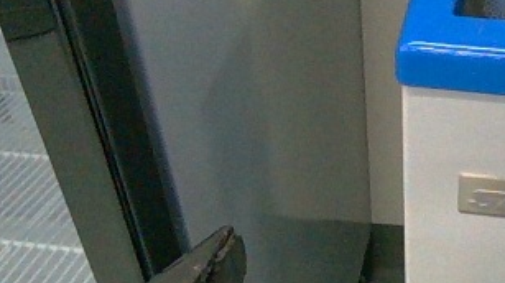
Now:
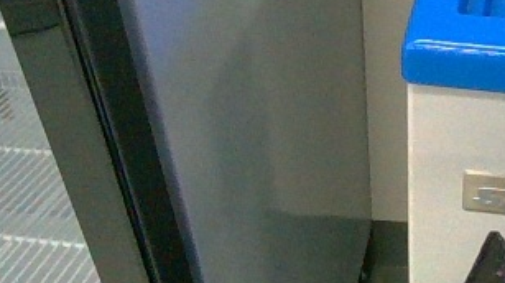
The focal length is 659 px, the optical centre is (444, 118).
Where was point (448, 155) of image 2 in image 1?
[443, 157]
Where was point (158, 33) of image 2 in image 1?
[154, 37]
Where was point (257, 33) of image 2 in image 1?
[254, 37]
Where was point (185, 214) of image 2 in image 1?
[182, 218]
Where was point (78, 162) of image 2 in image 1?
[74, 166]
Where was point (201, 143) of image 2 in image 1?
[198, 147]
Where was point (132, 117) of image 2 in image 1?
[128, 121]
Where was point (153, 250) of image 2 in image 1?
[150, 255]
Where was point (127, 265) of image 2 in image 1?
[124, 270]
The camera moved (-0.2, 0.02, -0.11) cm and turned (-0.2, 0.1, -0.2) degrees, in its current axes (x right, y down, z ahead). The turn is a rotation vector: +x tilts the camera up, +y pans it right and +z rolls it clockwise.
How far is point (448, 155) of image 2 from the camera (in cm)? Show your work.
Match in image 1: (443, 157)
Lens distortion: small
Without the rotation = (443, 157) rotated by (0.2, -0.1, 0.2) degrees = (442, 155)
Shift in x = 442 - 448 = -6 px, too small to triangulate
Estimated depth: about 31.5 cm
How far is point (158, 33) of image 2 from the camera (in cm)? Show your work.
Match in image 1: (154, 37)
Lens distortion: small
Without the rotation = (154, 37) rotated by (0.2, -0.1, 0.2) degrees = (153, 34)
Shift in x = 153 - 158 = -5 px, too small to triangulate
Estimated depth: about 37.3 cm
